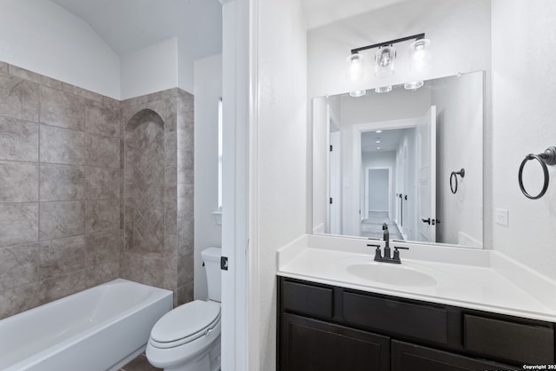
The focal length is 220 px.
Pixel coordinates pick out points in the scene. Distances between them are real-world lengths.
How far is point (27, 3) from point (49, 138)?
38.4 inches

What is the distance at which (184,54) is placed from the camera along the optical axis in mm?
2076

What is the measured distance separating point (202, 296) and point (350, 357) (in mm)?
1606

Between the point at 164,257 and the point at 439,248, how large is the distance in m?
2.16

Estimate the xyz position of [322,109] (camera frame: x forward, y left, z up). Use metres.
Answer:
(1.72, -0.34, 0.58)

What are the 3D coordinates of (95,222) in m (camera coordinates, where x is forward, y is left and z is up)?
(2.08, 1.71, -0.35)

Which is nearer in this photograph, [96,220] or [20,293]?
[20,293]

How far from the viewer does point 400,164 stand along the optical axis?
159cm

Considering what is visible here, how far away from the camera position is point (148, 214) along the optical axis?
223 cm

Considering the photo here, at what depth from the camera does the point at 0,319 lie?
1.50m

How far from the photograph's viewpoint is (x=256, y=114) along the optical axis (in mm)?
992

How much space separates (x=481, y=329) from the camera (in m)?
0.86

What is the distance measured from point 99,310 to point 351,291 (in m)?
2.26

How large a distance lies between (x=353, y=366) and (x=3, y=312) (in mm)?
2283

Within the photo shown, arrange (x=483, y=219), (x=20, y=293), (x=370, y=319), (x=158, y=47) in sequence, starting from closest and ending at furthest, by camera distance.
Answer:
(x=370, y=319) → (x=483, y=219) → (x=20, y=293) → (x=158, y=47)

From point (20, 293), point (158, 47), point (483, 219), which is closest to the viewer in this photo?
point (483, 219)

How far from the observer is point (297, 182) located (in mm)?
1512

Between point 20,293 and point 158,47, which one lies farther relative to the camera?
point 158,47

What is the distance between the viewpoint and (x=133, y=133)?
7.64 feet

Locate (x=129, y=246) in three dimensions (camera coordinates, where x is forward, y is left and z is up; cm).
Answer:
(230, 155, -63)

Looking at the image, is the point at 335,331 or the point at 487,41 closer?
the point at 335,331

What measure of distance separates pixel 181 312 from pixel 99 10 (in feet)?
8.36

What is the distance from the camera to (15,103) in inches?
62.2
